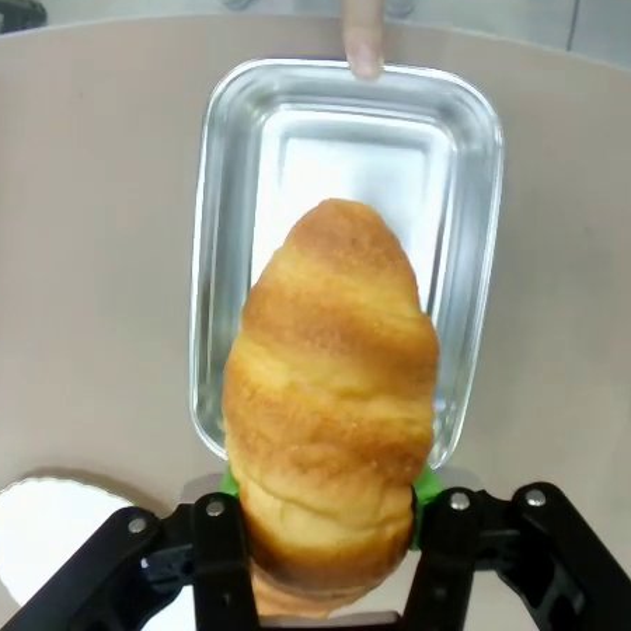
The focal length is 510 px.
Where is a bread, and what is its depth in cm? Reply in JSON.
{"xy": [334, 354], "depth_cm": 10.4}
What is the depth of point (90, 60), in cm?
25.9
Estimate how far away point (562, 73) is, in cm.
23.0
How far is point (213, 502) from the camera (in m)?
0.108
